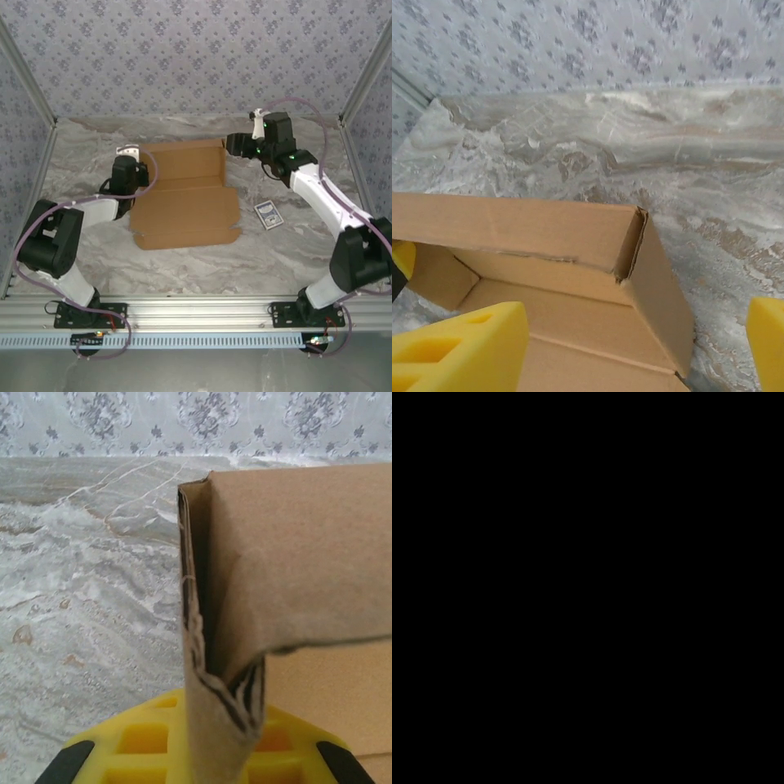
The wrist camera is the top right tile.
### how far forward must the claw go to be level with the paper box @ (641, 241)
About 0.085 m.

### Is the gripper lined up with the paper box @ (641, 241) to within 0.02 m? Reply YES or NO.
NO

